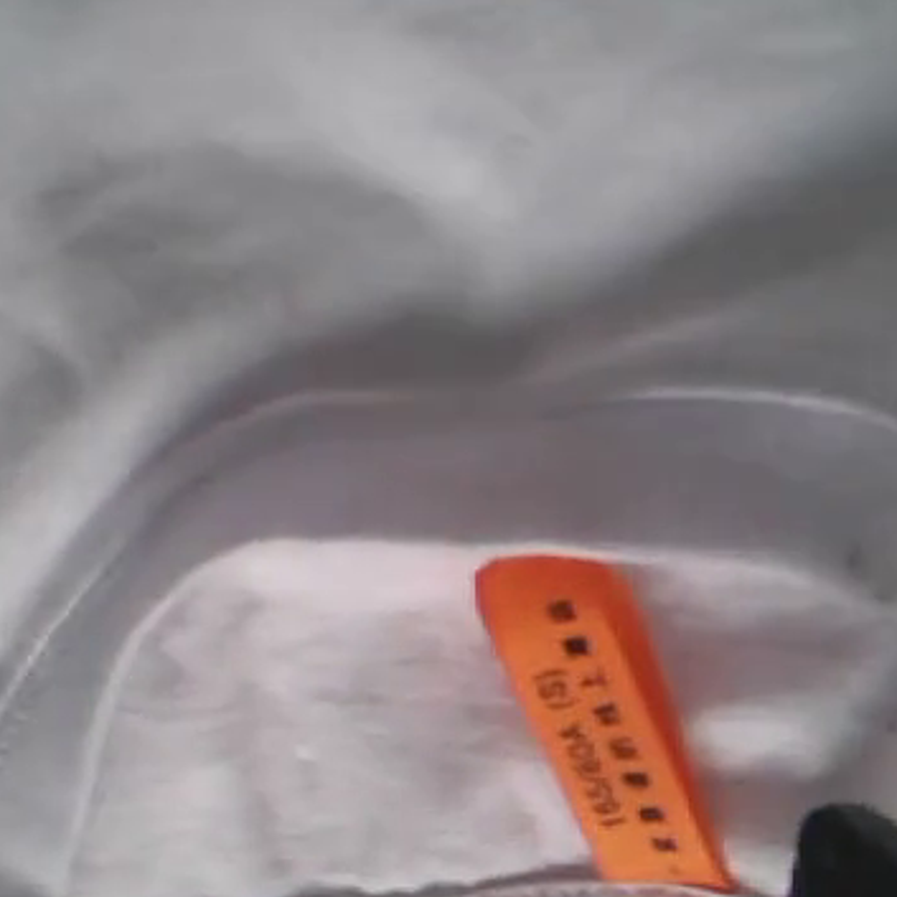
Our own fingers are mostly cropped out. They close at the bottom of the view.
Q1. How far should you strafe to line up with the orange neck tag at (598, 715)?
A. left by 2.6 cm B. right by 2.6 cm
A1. B

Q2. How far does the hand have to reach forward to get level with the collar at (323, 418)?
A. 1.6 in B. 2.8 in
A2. A

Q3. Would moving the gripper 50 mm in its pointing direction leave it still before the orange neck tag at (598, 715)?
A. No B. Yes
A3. A

